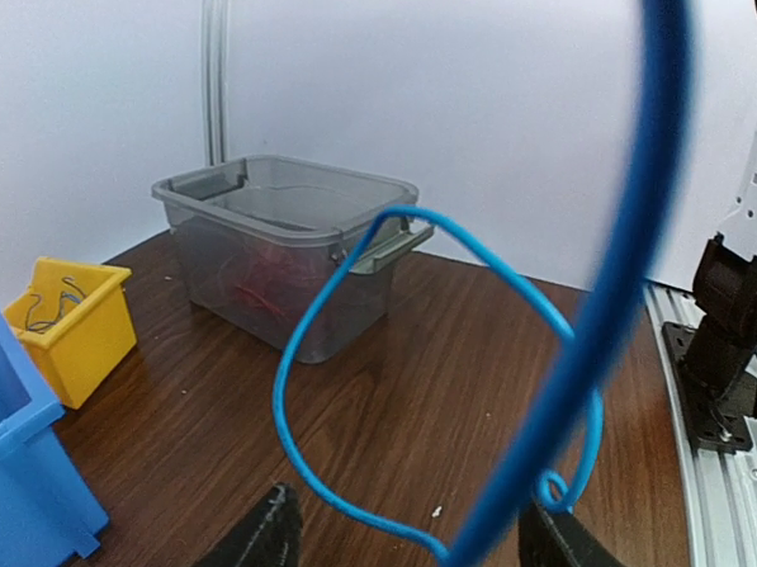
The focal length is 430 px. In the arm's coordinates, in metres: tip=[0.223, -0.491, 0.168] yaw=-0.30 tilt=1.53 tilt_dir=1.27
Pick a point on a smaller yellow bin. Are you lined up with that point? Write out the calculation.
Smaller yellow bin: at (80, 341)
Where the gripper would land if lowered vertically: below the image
Gap right in the image ≈ -0.260 m
Gap up in the image ≈ 0.163 m
Image right, in the arm's axes = (cos(yaw), sin(yaw)) = (cos(-0.30), sin(-0.30)) = (0.955, -0.296)
Image up, in the arm's axes = (-sin(yaw), cos(yaw)) = (0.296, 0.955)
Move = gap right × image right + gap up × image up = -0.260 × (0.955, -0.296) + 0.163 × (0.296, 0.955) = (-0.200, 0.233) m
Target = tip + move = (0.223, -0.491) + (-0.200, 0.233) = (0.023, -0.258) m
Distance to move = √((-0.200)² + 0.233²) = 0.307 m
Lined up (within 0.02 m)? 0.307 ≥ 0.02, so no
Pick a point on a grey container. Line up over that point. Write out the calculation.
Grey container: at (265, 227)
Where the gripper would land if lowered vertically: below the image
Gap right in the image ≈ -0.103 m
Gap up in the image ≈ 0.221 m
Image right, in the arm's axes = (cos(yaw), sin(yaw)) = (cos(-0.30), sin(-0.30)) = (0.955, -0.296)
Image up, in the arm's axes = (-sin(yaw), cos(yaw)) = (0.296, 0.955)
Move = gap right × image right + gap up × image up = -0.103 × (0.955, -0.296) + 0.221 × (0.296, 0.955) = (-0.033, 0.242) m
Target = tip + move = (0.223, -0.491) + (-0.033, 0.242) = (0.190, -0.249) m
Distance to move = √((-0.033)² + 0.242²) = 0.244 m
Lined up to begin with (within 0.02 m)? 0.244 ≥ 0.02, so no
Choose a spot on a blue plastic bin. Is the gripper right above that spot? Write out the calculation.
Blue plastic bin: at (66, 513)
Where the gripper would land if lowered vertically: below the image
Gap right in the image ≈ -0.183 m
Gap up in the image ≈ 0.026 m
Image right, in the arm's axes = (cos(yaw), sin(yaw)) = (cos(-0.30), sin(-0.30)) = (0.955, -0.296)
Image up, in the arm's axes = (-sin(yaw), cos(yaw)) = (0.296, 0.955)
Move = gap right × image right + gap up × image up = -0.183 × (0.955, -0.296) + 0.026 × (0.296, 0.955) = (-0.167, 0.079) m
Target = tip + move = (0.223, -0.491) + (-0.167, 0.079) = (0.056, -0.412) m
Distance to move = √((-0.167)² + 0.079²) = 0.185 m
Lined up (within 0.02 m)? 0.185 ≥ 0.02, so no
